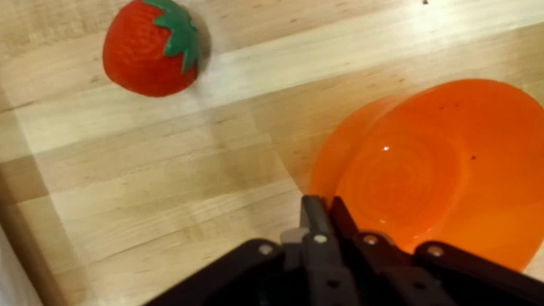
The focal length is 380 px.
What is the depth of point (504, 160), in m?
0.193
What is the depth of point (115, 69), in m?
0.177
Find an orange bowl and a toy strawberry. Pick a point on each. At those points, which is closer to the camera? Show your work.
Orange bowl: at (453, 165), depth ≈ 21.0 cm
Toy strawberry: at (151, 48), depth ≈ 16.7 cm
Comparison: 16.7 < 21.0
Closer to the camera: toy strawberry
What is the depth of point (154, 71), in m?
0.173
